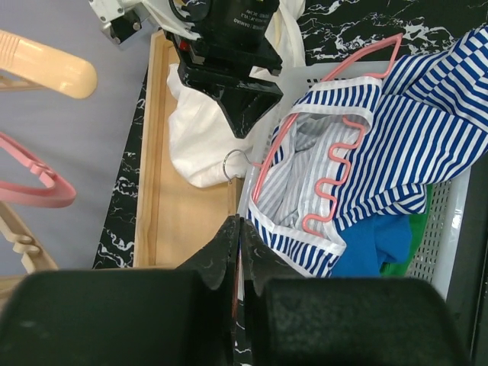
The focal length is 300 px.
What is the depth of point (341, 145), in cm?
36.6
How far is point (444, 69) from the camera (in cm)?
32.4
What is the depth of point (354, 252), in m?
0.328
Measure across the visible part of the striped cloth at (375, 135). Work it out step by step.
Physical span ≈ 18.6 cm
Endpoints: (338, 81), (424, 207)
Apparent span = √((424 − 338)² + (207 − 81)²) = 153 px
